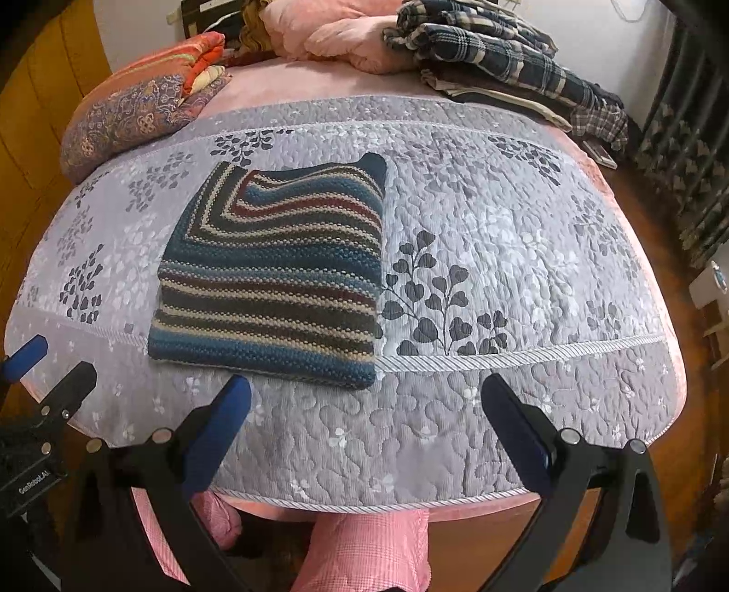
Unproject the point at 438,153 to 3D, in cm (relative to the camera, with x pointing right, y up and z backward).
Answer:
(13.3, 25.8, -45.4)

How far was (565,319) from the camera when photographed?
0.974 feet

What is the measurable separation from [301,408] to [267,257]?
0.153 meters

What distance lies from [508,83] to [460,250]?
617mm

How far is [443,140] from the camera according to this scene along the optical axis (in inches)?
18.65

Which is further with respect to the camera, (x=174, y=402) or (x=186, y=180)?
(x=186, y=180)

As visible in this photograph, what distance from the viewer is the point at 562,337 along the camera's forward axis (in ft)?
0.936

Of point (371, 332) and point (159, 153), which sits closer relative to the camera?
point (371, 332)

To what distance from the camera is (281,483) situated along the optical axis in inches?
8.67

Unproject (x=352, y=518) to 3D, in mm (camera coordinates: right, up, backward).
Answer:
(-14, -248, -243)

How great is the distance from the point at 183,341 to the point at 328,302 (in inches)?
6.12

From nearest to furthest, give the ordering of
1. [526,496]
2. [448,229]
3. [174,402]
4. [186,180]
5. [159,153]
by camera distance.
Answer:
[526,496] → [174,402] → [448,229] → [186,180] → [159,153]

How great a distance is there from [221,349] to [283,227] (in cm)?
13.7

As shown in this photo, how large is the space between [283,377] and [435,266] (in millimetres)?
216

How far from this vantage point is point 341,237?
0.256 metres

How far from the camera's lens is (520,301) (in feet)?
1.021

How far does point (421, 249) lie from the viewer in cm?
34.6

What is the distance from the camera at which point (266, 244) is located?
274 mm

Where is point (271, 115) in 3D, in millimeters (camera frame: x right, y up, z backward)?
(-225, 436, -556)

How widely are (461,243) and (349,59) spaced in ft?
2.797

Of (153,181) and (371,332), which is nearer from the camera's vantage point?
(371,332)

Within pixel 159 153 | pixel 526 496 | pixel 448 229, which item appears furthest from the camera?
pixel 159 153

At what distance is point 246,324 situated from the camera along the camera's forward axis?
249mm
